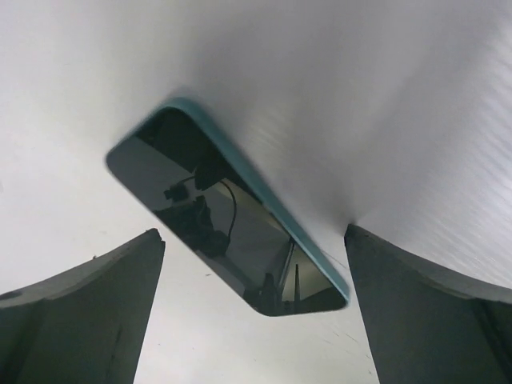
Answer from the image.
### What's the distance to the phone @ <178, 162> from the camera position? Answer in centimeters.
~15.4 cm

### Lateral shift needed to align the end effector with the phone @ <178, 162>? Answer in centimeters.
3.7 cm to the left

